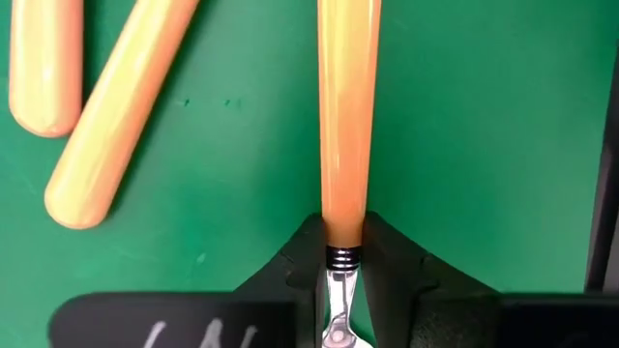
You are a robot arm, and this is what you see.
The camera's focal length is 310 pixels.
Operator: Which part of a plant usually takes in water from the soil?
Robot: The roots
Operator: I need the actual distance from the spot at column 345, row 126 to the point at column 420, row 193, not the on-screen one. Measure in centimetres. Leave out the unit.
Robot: 4.1
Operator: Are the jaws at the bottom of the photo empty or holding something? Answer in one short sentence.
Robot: They are holding something.
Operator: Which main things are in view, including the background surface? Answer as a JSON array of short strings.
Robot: ["utensil with an orange handle and silver neck", "two other orange handles", "black gripper fingers", "green surface"]
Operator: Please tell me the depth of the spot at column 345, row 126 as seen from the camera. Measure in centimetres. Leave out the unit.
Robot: 8.3
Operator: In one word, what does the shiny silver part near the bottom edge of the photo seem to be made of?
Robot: Metal
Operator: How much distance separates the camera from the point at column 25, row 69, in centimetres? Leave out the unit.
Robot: 8.0
